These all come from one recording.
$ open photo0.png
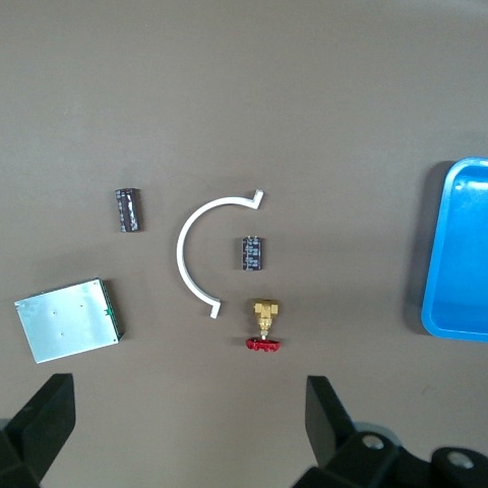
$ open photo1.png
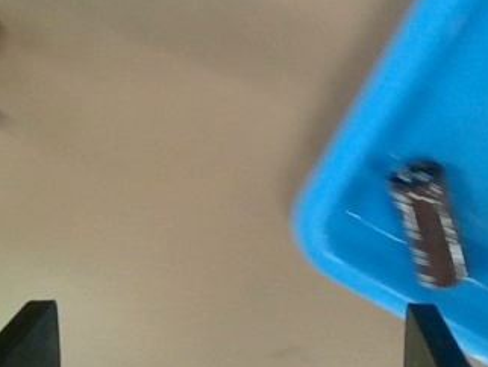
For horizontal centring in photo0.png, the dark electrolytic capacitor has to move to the right.
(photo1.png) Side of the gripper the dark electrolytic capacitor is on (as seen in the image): right
